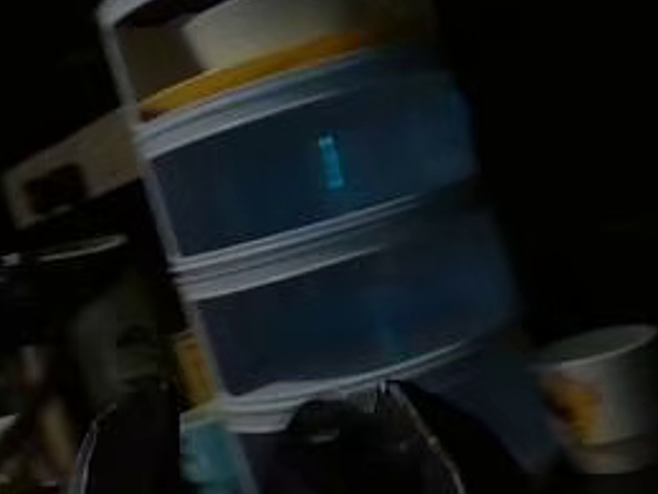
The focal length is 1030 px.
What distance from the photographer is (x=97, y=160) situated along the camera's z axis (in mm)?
1116

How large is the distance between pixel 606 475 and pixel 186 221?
328 mm

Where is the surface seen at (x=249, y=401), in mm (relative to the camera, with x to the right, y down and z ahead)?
(-56, 107, 704)

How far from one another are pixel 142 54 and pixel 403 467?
63.0cm

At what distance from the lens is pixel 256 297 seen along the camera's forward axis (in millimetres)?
705

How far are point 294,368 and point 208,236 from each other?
110 mm

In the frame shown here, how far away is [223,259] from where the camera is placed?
2.229 ft

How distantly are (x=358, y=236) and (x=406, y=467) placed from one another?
55.3cm

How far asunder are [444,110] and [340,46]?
9.3 centimetres

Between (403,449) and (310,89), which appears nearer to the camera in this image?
(403,449)

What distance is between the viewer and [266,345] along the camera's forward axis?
2.347ft

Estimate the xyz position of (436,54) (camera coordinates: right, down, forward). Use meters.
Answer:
(0.071, -0.131, 0.703)

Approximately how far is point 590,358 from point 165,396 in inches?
23.89

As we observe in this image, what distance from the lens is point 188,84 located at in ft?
2.209

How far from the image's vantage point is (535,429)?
70.4cm

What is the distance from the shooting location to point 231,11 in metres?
0.669

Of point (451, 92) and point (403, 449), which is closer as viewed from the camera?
point (403, 449)

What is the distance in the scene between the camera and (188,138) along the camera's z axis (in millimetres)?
684

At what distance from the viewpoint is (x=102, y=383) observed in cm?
88.6

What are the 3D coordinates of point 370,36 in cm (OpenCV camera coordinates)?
(2.6, -13.9, 67.8)
